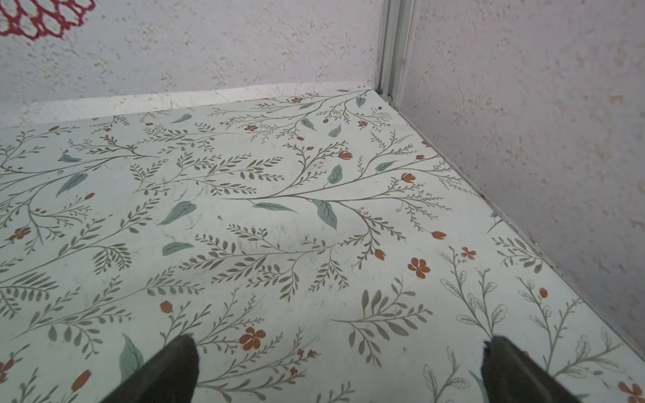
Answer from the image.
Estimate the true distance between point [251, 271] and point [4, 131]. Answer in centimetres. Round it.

approx 36 centimetres

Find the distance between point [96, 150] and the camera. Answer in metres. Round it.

0.34 metres or so.

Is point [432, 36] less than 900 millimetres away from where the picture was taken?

Yep.

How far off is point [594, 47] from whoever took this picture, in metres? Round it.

It's 0.22 metres away.

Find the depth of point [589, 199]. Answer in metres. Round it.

Point [589, 199] sits about 0.25 metres away.

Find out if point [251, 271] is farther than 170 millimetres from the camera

Yep.

